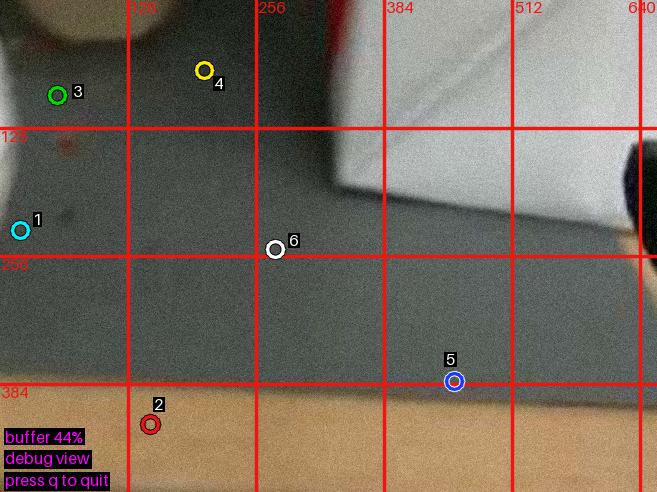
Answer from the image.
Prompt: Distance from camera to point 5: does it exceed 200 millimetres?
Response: Yes.

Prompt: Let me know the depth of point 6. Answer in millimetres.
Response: 298 millimetres.

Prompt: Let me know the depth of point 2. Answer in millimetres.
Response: 236 millimetres.

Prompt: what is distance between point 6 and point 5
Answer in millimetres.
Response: 74 millimetres.

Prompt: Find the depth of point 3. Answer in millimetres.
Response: 363 millimetres.

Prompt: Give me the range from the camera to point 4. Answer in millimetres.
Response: 394 millimetres.

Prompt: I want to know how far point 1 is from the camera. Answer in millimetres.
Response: 291 millimetres.

